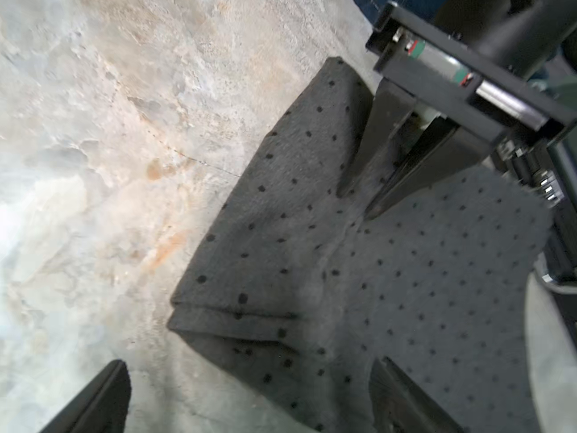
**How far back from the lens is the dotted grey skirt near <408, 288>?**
23.2 centimetres

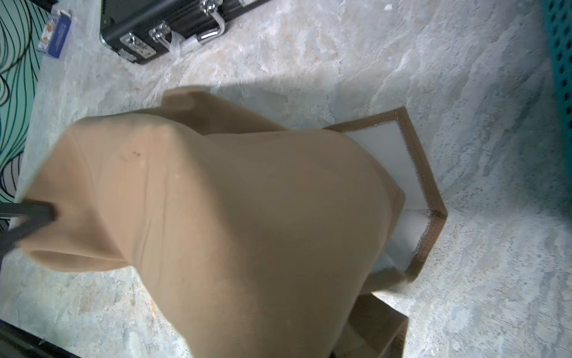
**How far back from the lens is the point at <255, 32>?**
28.5 centimetres

